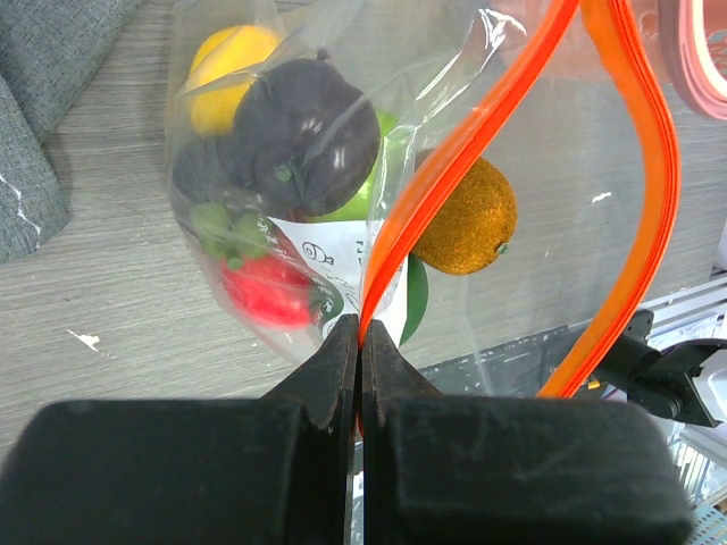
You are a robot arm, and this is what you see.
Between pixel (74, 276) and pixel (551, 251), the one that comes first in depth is pixel (74, 276).
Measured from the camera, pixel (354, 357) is 10.9 cm away.
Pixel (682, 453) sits 79.9 cm from the camera.
